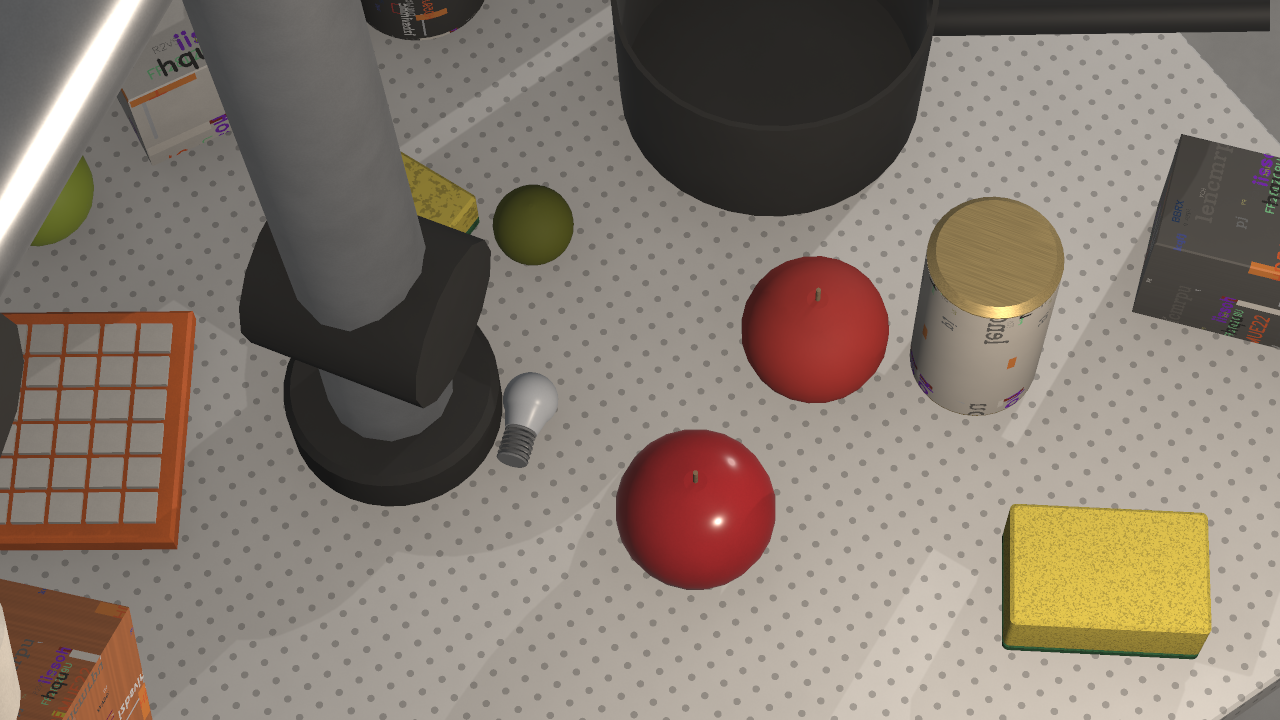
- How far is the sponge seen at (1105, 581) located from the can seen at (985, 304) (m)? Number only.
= 0.15
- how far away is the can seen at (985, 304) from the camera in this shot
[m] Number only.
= 1.24
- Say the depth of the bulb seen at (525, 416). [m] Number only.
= 1.33
